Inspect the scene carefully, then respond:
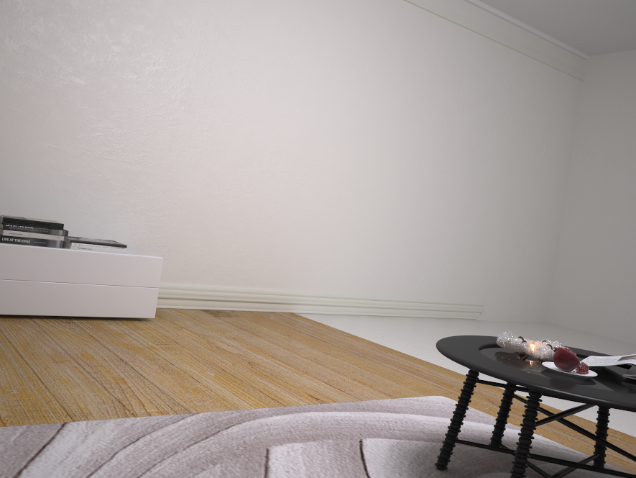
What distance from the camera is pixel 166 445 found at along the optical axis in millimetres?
2082

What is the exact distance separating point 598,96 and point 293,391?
6.00 m

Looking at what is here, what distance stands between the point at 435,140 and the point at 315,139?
1.43 m

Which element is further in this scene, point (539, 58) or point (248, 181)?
point (539, 58)

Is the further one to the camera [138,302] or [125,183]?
[125,183]

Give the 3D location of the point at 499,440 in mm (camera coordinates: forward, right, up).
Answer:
(2485, 708, -787)

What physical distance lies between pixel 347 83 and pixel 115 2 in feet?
6.66

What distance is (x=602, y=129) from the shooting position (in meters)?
7.23

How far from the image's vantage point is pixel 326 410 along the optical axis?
8.88 ft

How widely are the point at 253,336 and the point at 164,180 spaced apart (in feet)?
4.46

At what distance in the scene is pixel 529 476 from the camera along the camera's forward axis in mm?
2247

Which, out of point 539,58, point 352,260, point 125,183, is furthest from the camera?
point 539,58

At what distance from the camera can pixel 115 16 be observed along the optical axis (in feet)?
14.2

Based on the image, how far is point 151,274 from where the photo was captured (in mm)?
4116

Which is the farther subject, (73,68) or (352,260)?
(352,260)

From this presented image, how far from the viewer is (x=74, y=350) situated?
3.17 metres

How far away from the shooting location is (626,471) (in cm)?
245

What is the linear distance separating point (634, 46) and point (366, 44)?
11.0ft

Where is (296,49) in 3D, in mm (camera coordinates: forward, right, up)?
(5166, -176, 1543)

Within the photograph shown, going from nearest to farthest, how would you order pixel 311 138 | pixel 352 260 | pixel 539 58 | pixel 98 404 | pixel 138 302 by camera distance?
pixel 98 404
pixel 138 302
pixel 311 138
pixel 352 260
pixel 539 58

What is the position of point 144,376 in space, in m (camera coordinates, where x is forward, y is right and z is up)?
(2.88, -0.77, -0.61)

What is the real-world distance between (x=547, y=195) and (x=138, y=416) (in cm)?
609

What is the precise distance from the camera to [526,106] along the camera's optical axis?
22.8 ft
